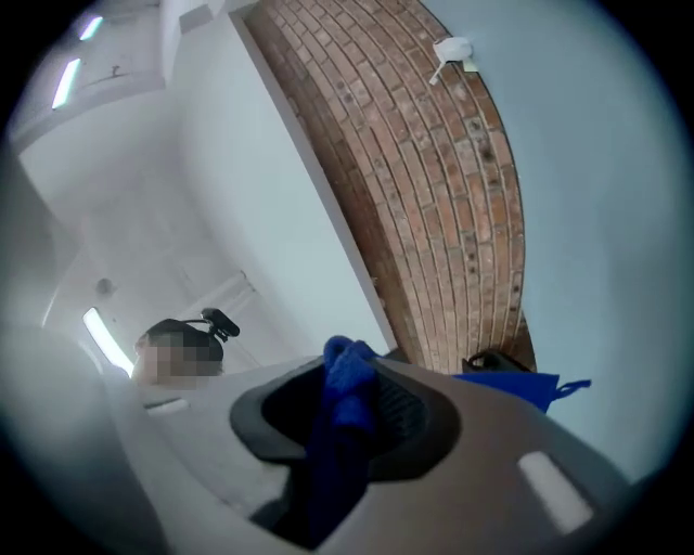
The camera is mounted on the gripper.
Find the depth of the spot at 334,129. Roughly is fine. ~0.54m
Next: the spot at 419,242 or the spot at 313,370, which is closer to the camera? The spot at 313,370
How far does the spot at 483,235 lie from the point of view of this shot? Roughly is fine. ~0.49m
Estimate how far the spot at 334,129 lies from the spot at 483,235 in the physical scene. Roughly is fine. ~0.71m
